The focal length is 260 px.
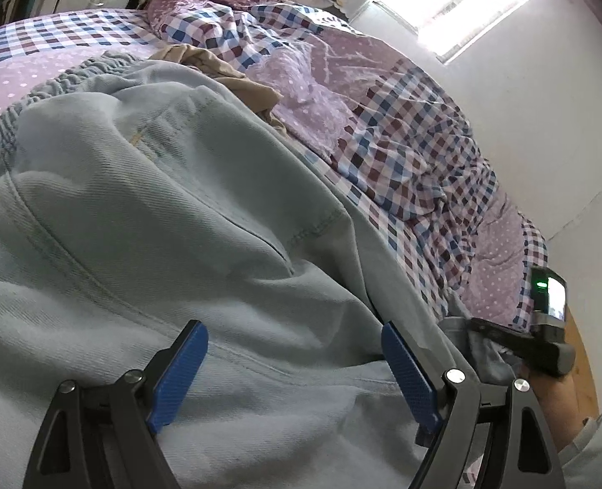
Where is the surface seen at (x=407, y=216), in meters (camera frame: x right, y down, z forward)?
(0.242, -0.065, 0.549)

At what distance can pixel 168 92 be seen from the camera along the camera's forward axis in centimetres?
12.4

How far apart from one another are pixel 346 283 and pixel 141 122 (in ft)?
0.685

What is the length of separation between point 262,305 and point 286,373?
4.5cm

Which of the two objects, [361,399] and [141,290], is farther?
[361,399]

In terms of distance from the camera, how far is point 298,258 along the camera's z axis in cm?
22.2

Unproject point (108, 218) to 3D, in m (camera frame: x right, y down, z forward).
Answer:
(-0.082, -0.012, 0.087)

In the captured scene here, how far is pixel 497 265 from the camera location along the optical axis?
0.653 meters

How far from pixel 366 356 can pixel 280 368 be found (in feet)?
0.282

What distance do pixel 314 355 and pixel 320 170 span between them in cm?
32.0

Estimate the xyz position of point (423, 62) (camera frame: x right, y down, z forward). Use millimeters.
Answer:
(551, -815, 840)

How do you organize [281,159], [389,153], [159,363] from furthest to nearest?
[389,153]
[281,159]
[159,363]

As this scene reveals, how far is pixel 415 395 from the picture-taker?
7.2 cm

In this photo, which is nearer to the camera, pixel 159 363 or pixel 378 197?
pixel 159 363

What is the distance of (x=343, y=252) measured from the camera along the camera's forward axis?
0.239 m

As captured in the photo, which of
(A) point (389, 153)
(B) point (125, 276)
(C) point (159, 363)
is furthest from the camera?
(A) point (389, 153)

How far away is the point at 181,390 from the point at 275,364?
2.88 inches

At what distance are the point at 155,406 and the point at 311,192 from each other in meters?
0.201

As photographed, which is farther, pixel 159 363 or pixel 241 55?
pixel 241 55

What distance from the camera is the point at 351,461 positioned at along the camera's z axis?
12.7 centimetres

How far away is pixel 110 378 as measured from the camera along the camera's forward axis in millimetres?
68

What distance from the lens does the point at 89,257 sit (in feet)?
0.277

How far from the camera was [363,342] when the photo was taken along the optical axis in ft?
0.625
